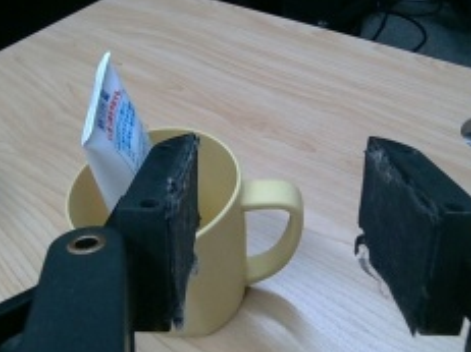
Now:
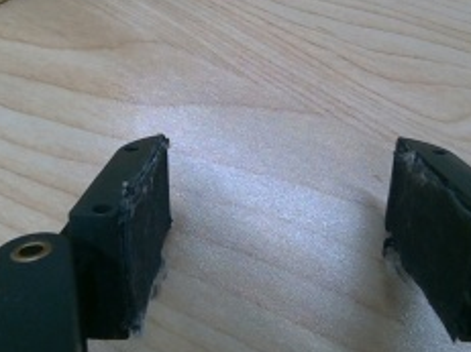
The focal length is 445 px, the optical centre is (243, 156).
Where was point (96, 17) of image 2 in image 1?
[267, 347]
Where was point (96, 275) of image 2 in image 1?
on the gripper
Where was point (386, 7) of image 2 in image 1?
out of view
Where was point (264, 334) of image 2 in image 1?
out of view
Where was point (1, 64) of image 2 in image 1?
out of view
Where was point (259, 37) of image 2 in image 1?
out of view
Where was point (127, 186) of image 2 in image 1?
on the gripper
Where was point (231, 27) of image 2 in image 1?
out of view
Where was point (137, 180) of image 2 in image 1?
on the gripper
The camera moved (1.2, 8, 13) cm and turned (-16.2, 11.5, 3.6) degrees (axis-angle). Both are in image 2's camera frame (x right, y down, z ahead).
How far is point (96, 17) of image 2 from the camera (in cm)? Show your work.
In image 1: (267, 347)
Lens distortion: small
Without the rotation = (267, 347) rotated by (16.2, -11.5, -3.6) degrees = (186, 212)
Disparity in y = 212 − 17 = 195 px
Pixels from centre = 212 − 156 = 56 px
Depth = (focal length × move down − pixels from centre × move ahead) ÷ disparity = (445 × 8 − 56 × 13) ÷ 195 = (3560 − 728) ÷ 195 = 2832 ÷ 195 = 14.5 cm
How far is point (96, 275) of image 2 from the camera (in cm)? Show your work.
In image 1: it moves with the camera, so can't triangulate
Depth ≈ 6.8 cm
